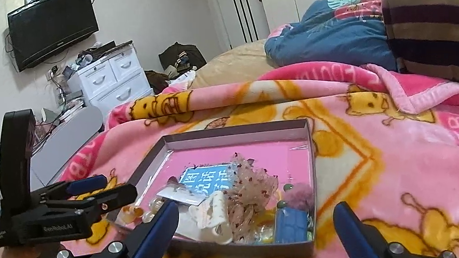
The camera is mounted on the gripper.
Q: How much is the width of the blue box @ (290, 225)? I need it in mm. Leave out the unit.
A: 35
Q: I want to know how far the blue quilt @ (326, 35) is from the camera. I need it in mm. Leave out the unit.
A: 506
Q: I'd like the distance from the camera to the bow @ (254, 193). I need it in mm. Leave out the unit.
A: 226
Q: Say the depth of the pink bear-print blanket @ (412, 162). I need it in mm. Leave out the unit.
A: 250
